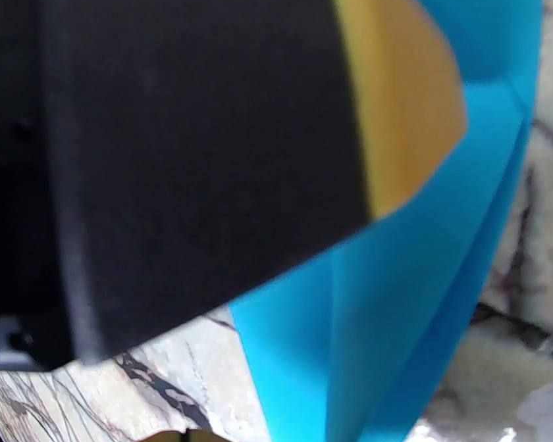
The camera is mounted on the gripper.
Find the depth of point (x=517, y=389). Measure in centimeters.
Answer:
8.5 cm
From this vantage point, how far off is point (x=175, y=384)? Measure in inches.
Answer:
6.4 in
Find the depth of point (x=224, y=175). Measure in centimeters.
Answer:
4.1 cm
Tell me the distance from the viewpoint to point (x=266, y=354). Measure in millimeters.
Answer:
131 mm
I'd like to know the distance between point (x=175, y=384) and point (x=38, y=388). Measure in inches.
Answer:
6.9 in
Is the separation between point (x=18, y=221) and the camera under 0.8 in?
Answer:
nope
